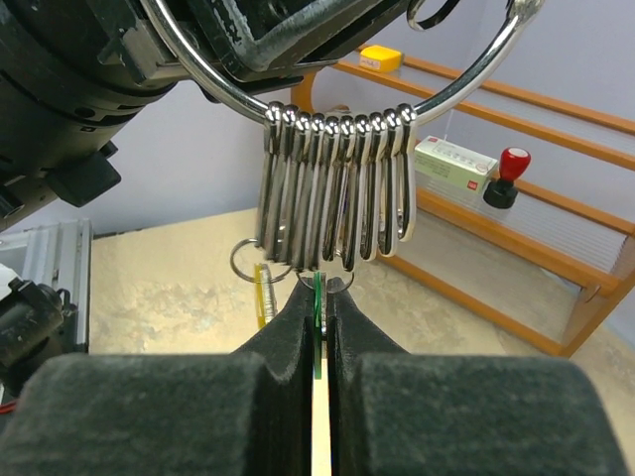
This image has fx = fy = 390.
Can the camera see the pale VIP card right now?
No.
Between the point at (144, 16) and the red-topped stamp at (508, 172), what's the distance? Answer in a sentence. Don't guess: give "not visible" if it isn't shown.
A straight line from the point at (144, 16) to the red-topped stamp at (508, 172) would be 0.503 metres long.
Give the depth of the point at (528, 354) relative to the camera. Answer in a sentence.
The camera is separated from the point at (528, 354) by 0.537 metres.
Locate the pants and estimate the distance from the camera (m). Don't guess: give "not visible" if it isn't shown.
not visible
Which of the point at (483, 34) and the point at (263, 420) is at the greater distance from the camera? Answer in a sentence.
Out of the point at (483, 34) and the point at (263, 420), the one further from the camera is the point at (483, 34).
